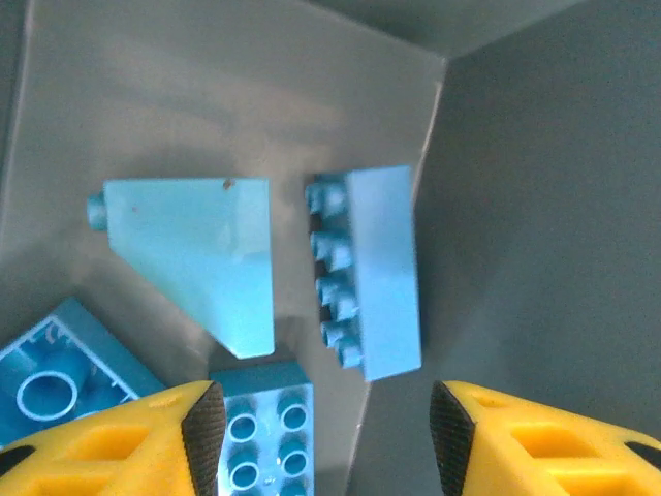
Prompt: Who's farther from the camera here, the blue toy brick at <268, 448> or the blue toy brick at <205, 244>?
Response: The blue toy brick at <268, 448> is deeper.

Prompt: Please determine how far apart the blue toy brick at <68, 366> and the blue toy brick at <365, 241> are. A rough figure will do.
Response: It's about 85 mm.

